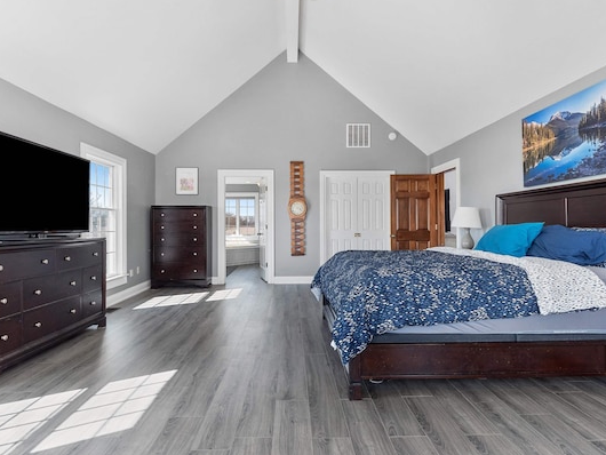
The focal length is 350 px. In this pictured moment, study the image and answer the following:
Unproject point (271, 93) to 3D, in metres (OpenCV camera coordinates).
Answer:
(-0.55, -2.33, 6.01)

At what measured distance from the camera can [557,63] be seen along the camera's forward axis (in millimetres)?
3077

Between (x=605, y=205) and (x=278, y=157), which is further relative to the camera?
(x=278, y=157)

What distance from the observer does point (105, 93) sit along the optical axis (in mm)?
3859

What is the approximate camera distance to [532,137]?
3621mm

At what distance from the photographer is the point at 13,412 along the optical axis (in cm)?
198

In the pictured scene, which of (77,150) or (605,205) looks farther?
(77,150)

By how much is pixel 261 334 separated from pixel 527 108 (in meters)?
3.59

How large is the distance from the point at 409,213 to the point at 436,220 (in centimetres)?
43

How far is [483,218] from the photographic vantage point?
15.0 ft

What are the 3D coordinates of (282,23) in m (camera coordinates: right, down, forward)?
(-0.29, -2.92, 4.92)

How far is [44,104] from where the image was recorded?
3343mm

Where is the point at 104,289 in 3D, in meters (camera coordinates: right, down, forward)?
(-2.05, 0.64, 3.65)

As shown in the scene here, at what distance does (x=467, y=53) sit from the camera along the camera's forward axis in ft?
11.8

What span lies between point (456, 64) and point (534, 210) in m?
1.77

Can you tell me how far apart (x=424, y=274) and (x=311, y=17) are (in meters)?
4.05

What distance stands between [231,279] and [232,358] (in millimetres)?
3924

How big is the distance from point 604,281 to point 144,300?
485 centimetres

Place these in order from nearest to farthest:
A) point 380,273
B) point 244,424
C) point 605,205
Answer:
point 244,424 → point 380,273 → point 605,205

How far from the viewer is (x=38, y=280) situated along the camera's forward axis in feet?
8.84

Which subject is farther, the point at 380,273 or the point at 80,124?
the point at 80,124

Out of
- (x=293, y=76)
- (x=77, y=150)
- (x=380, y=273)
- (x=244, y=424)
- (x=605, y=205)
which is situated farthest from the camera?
(x=293, y=76)

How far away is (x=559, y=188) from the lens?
10.5 ft
